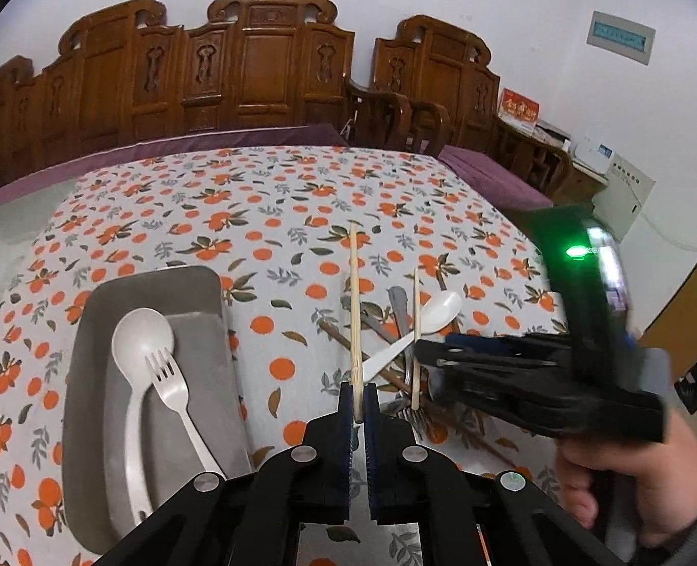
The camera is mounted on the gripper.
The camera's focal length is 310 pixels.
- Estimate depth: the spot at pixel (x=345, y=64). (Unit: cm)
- 110.1 cm
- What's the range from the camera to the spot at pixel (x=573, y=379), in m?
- 0.110 m
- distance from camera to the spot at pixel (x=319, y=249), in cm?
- 36.7 cm
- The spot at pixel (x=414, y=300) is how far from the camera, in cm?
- 32.2 cm
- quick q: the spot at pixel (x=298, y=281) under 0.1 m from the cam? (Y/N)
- N
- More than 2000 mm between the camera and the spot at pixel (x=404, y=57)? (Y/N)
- N
